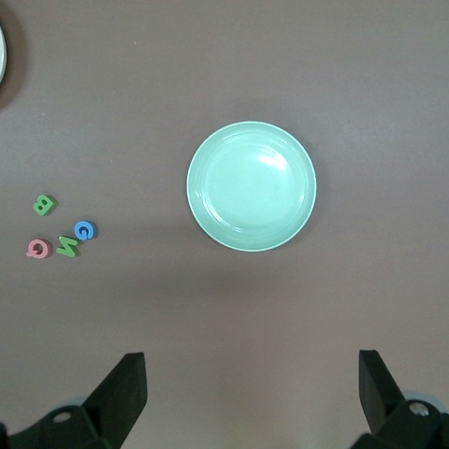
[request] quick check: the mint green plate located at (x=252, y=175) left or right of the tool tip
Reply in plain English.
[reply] The mint green plate is positioned to the gripper's left.
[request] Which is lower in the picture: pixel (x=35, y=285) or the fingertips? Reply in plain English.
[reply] In the picture, the fingertips appear lower than pixel (x=35, y=285).
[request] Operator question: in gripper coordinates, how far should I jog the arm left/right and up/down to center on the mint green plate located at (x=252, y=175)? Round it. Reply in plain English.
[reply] Aligning the claw with the mint green plate located at (x=252, y=175) in the gripper frame takes 2 cm to the left and 9 cm up.
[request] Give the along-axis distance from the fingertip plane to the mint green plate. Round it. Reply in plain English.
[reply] Measured along the approach axis, the fingertips are short of the mint green plate by 42 cm.
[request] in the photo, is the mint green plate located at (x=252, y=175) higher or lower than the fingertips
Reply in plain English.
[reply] In the photo, the mint green plate located at (x=252, y=175) appears higher than the fingertips.
